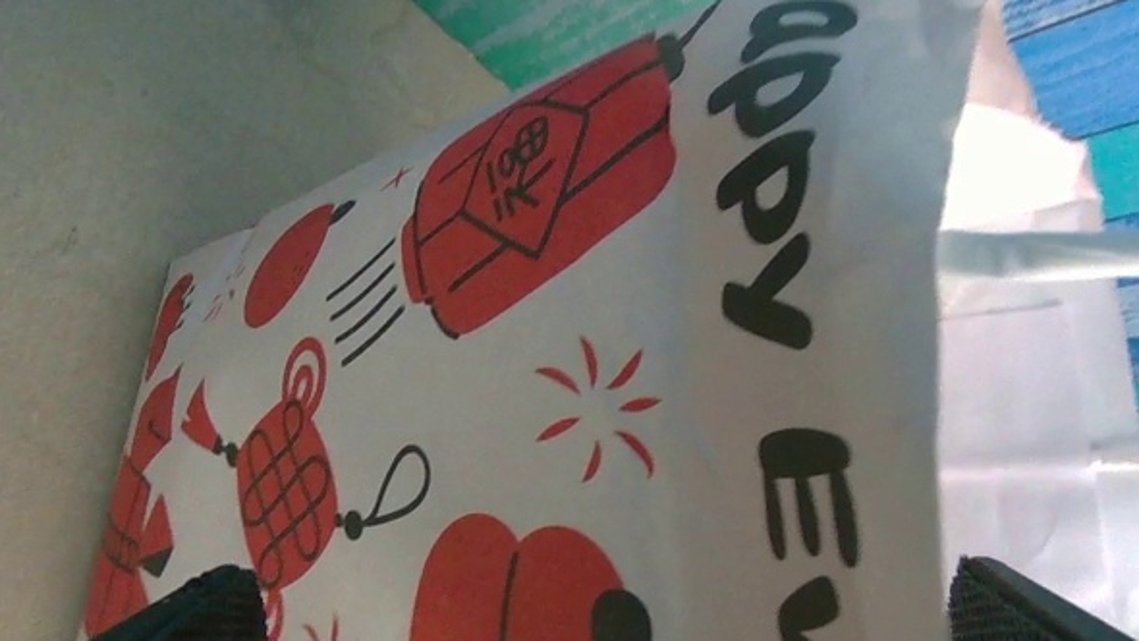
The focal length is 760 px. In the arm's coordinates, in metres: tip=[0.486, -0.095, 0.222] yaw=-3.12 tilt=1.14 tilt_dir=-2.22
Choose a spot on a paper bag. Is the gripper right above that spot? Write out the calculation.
Paper bag: at (614, 456)
Where the gripper would land: (23, 598)
Error right in the picture ≈ 0.004 m
Error up in the picture ≈ 0.020 m
Picture right, in the arm's axes = (cos(yaw), sin(yaw)) = (cos(-3.12), sin(-3.12)) = (-1.000, -0.022)
Picture up, in the arm's axes = (-sin(yaw), cos(yaw)) = (0.022, -1.000)
Move = error right · picture right + error up · picture up = 0.004 · (-1.000, -0.022) + 0.020 · (0.022, -1.000) = (-0.004, -0.020) m
Goal = tip + move = (0.486, -0.095) + (-0.004, -0.020) = (0.482, -0.115) m
Distance to move = √((-0.004)² + (-0.020)²) = 0.02040 m
Lined up (within 0.02 m)? 0.02040 ≥ 0.02, so no
